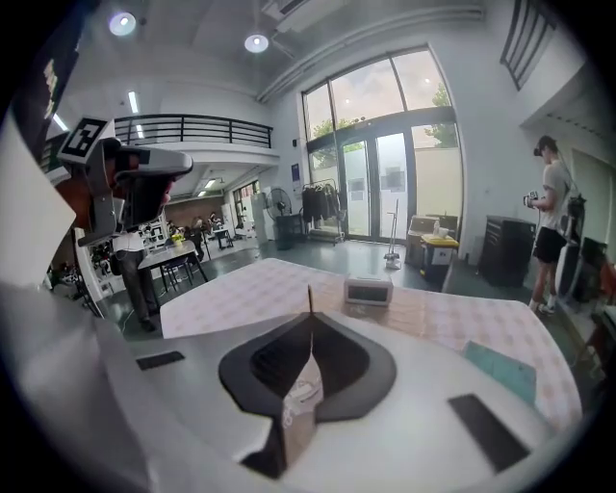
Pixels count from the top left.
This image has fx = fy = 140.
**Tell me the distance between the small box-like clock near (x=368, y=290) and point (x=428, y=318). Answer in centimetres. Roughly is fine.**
Around 18 cm.

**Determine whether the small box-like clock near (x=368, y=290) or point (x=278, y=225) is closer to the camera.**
The small box-like clock near (x=368, y=290), by the look of it.

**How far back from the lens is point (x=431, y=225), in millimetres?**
I'd say 2012 mm.

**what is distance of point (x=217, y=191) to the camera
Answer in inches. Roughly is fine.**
Somewhere near 243 in.

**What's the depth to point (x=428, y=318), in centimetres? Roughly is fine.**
Close to 28 cm.

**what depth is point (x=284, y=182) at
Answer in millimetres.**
4231 mm.

